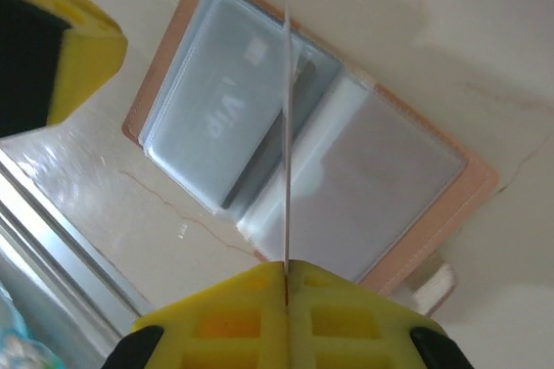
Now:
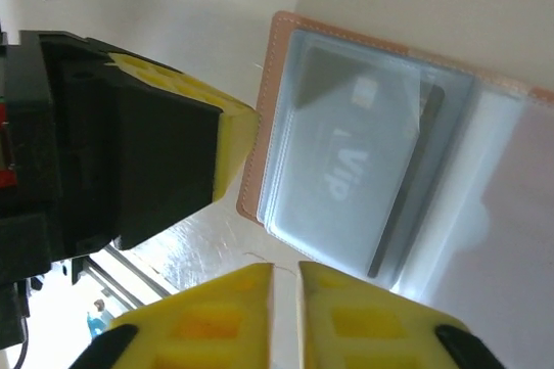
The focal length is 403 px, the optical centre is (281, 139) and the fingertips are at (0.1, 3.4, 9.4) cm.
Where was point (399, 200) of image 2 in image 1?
[260, 148]
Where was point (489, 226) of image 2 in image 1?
[322, 181]
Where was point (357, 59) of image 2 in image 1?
[256, 22]
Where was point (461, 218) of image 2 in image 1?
[304, 171]
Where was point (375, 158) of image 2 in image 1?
[250, 109]
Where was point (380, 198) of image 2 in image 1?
[246, 144]
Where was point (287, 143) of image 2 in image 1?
[181, 79]
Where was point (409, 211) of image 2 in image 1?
[267, 158]
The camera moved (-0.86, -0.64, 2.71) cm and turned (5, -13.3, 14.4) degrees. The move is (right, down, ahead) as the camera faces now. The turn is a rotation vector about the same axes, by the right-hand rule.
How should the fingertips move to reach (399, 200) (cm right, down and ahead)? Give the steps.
In image 1: (260, 148)
Lens distortion: small
Corrected for the turn = (260, 148) rotated by (-5, 13.3, -14.4) degrees = (361, 177)
Disparity in x = 361 − 399 = -38 px
Pixels from centre = 361 − 281 = 80 px
Depth = (focal length × move right − pixels from centre × move ahead) / disparity = (403 × (-0.86) − 80 × 2.71) / (-38) = (-346.58 − 216.8) / (-38) = -563.38 / (-38) = 14.8 cm
Right of the camera = (x − centre x) × depth / focal length = (399 − 281) × 14.8 / 403 = 4.3 cm
Down from the camera = (y − centre y) × depth / focal length = (200 − 139) × 14.8 / 403 = 2.2 cm
From the fingertips = (right, down, depth) − fingertips = (4.3, 2.2, 14.8) − (0.1, 3.4, 9.4) = (4.2, -1.2, 5.4) cm
Between the fingers? no
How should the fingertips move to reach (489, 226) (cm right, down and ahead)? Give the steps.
In image 1: (322, 181)
Lens distortion: small
Corrected for the turn = (322, 181) rotated by (-5, 13.3, -14.4) degrees = (435, 195)
Disparity in x = 435 − 489 = -54 px
Pixels from centre = 435 − 281 = 154 px
Depth = (focal length × move right − pixels from centre × move ahead) / disparity = (403 × (-0.86) − 154 × 2.71) / (-54) = (-346.58 − 417.34) / (-54) = -763.92 / (-54) = 14.1 cm
Right of the camera = (x − centre x) × depth / focal length = (489 − 281) × 14.1 / 403 = 7.3 cm
Down from the camera = (y − centre y) × depth / focal length = (226 − 139) × 14.1 / 403 = 3.0 cm
From the fingertips = (right, down, depth) − fingertips = (7.3, 3.0, 14.1) − (0.1, 3.4, 9.4) = (7.2, -0.4, 4.7) cm
Between the fingers? no
